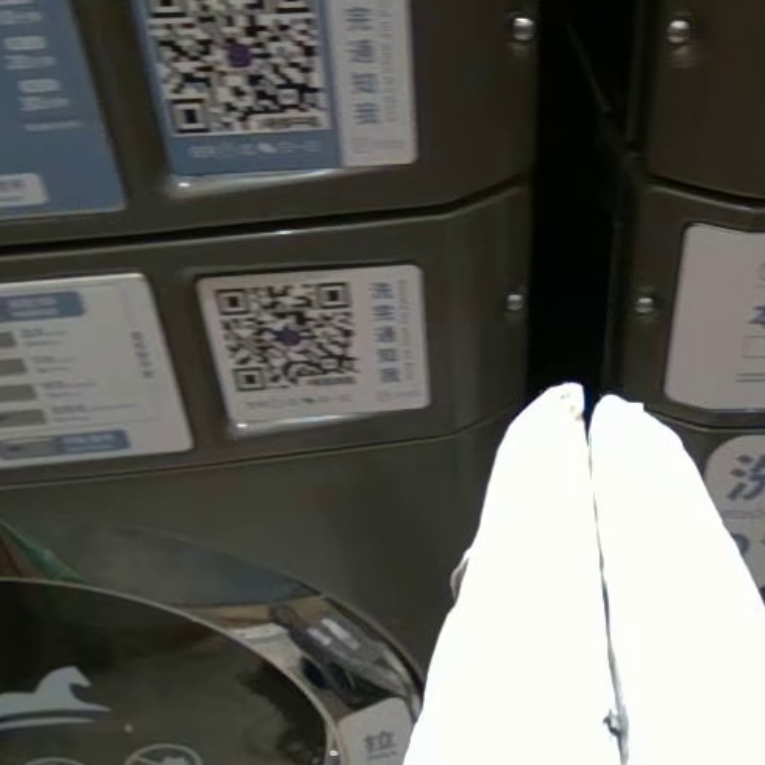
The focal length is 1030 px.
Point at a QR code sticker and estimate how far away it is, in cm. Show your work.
Location: (231, 19)
Edges: (158, 58), (323, 46)
Apparent size = sqrt((323 - 158)^2 + (58 - 46)^2) = 165 px
Physical size: about 6.4 cm
Distance = focal length * physical size / apparent size = 1030 * 6.4 / 165 = 40.0 cm
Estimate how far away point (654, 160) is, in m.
0.474
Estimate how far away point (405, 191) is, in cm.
45.1
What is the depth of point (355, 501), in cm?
58.5
